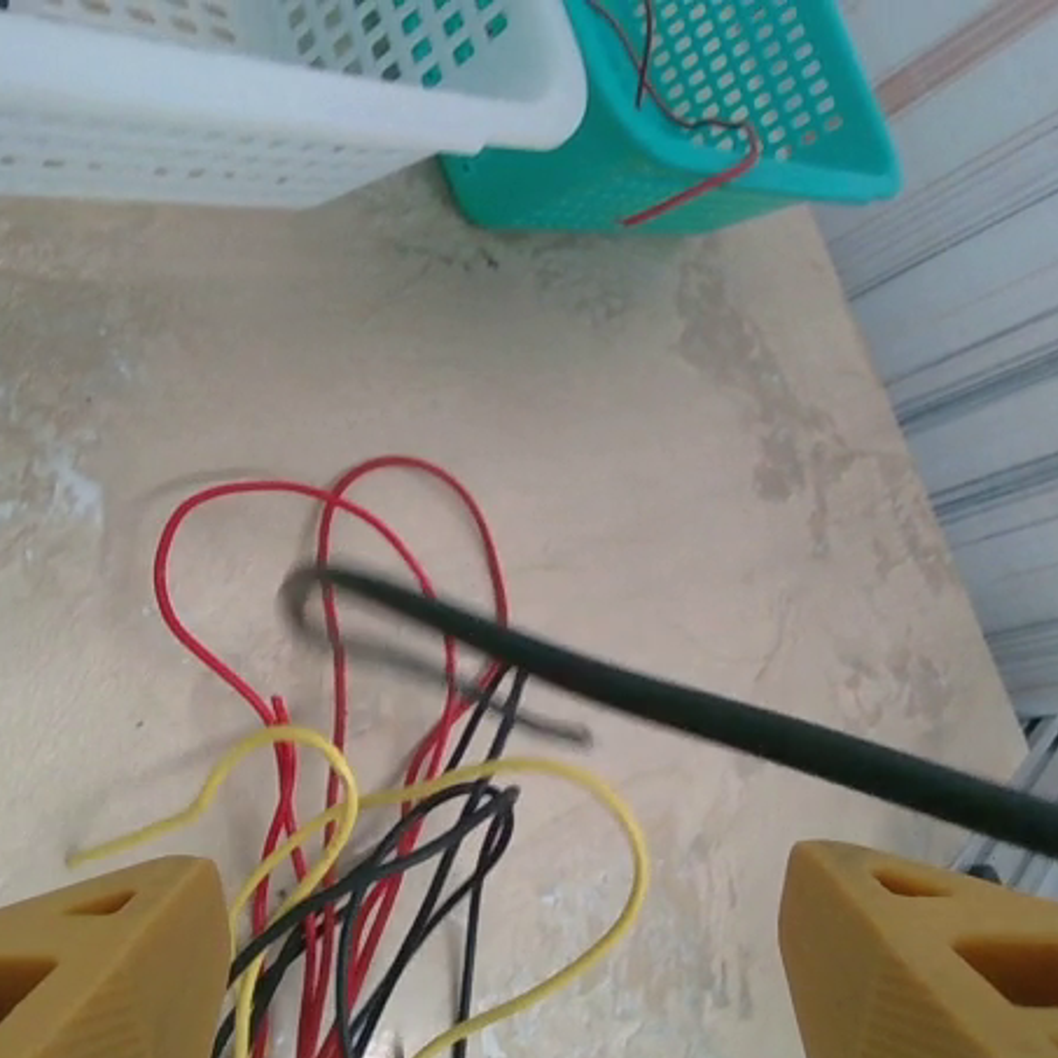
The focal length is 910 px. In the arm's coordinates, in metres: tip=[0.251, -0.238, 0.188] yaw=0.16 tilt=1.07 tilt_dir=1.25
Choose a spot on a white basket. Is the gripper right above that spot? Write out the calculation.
White basket: at (241, 103)
Where the gripper would land: (19, 929)
Offset right in the picture ≈ -0.019 m (as if seen from straight overhead; perspective puts the point's pixel right of the landing spot)
Offset up in the picture ≈ 0.160 m
Picture right, in the arm's axes = (cos(yaw), sin(yaw)) = (cos(0.16), sin(0.16)) = (0.987, 0.159)
Picture up, in the arm's axes = (-sin(yaw), cos(yaw)) = (-0.159, 0.987)
Move = offset right * picture right + offset up * picture up = -0.019 * (0.987, 0.159) + 0.160 * (-0.159, 0.987) = (-0.044, 0.155) m
New position = tip + move = (0.251, -0.238) + (-0.044, 0.155) = (0.207, -0.083) m
Length of the move = sqrt((-0.044)^2 + 0.155^2) = 0.161 m
Lined up (within 0.02 m)? 0.161 >= 0.02, so no
